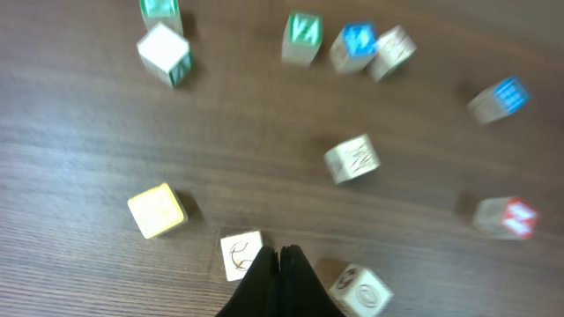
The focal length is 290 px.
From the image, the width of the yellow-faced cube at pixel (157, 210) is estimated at 3.1 cm.
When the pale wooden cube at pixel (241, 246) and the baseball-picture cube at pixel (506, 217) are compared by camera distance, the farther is the baseball-picture cube.
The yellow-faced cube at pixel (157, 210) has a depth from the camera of 20.3 cm.
